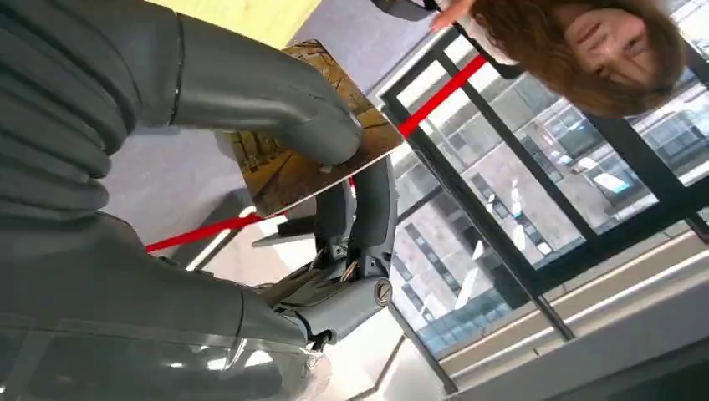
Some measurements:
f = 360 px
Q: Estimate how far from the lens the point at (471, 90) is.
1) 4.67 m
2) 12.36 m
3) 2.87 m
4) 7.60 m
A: 3) 2.87 m
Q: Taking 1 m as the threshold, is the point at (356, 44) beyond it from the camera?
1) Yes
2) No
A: 1) Yes
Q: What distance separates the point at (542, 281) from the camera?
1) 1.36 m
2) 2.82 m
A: 2) 2.82 m
